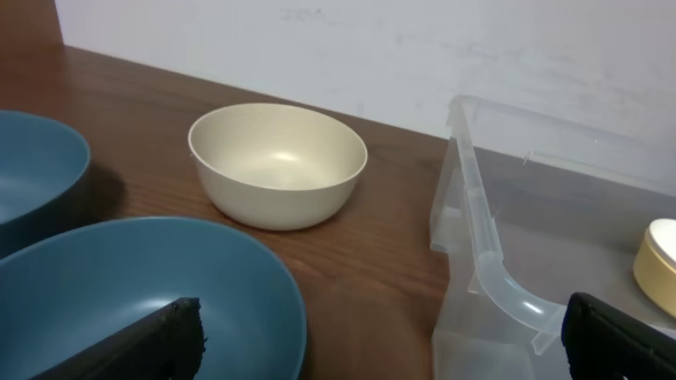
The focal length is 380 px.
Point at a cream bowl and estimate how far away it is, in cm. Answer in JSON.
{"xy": [281, 157], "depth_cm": 43.9}
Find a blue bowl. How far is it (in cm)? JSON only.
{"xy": [91, 279], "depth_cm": 24.1}
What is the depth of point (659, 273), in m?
0.354
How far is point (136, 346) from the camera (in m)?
0.071
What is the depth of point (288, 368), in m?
0.207
